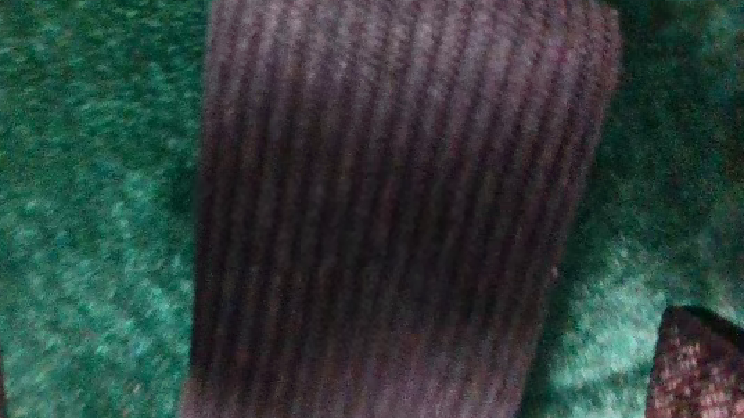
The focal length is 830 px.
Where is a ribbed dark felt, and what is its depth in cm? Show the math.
Pixel: (409, 87)
Opposite edges: (201, 195), (568, 221)
Size in the image = √((568 − 201)² + (221 − 195)²) = 368 px
Physical size ≈ 5.3 cm
Depth = focal length × physical size / size in the image = 830 × 5.3 / 368 = 12.0 cm
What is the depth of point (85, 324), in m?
0.165
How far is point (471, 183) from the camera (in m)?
0.115
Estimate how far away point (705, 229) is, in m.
0.145
